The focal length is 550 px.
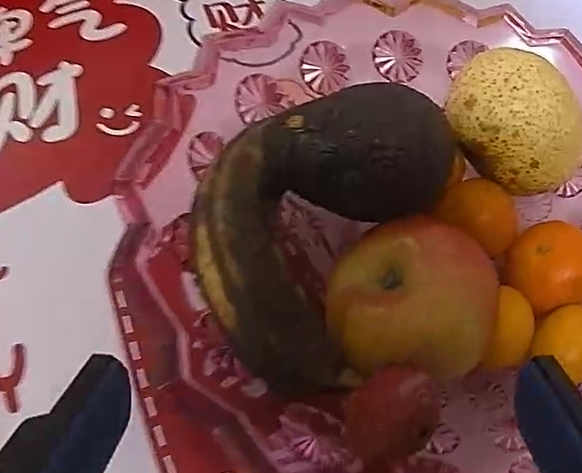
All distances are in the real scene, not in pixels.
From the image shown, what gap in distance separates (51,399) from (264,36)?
0.20 metres

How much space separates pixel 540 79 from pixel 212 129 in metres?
0.15

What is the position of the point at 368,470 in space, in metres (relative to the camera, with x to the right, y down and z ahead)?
(0.023, 0.073, 0.158)

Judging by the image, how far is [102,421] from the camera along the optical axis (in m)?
0.10

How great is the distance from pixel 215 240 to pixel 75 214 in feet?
0.40

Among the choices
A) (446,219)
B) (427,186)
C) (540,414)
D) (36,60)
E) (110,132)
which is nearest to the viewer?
(540,414)

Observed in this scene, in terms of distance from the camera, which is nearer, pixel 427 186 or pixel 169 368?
pixel 169 368

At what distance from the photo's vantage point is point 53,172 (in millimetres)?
282

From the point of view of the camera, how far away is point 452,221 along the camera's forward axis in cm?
23.5

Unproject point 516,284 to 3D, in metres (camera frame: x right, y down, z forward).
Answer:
(0.100, 0.022, 0.227)

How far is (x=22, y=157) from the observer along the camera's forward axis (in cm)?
28.7

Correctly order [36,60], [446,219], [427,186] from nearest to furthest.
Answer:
1. [427,186]
2. [446,219]
3. [36,60]

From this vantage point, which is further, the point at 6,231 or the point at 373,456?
the point at 6,231

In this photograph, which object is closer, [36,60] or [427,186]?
[427,186]

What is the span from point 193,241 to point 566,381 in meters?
0.13

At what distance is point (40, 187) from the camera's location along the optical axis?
276 mm

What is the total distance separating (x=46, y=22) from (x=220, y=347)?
317 millimetres

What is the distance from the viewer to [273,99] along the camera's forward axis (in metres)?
0.26

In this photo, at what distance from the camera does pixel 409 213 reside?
0.674 ft

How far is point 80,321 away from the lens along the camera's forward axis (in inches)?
9.27

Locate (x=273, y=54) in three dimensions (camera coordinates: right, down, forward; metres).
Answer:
(-0.009, -0.089, 0.257)

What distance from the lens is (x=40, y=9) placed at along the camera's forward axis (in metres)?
0.37

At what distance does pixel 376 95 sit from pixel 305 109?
0.03 metres
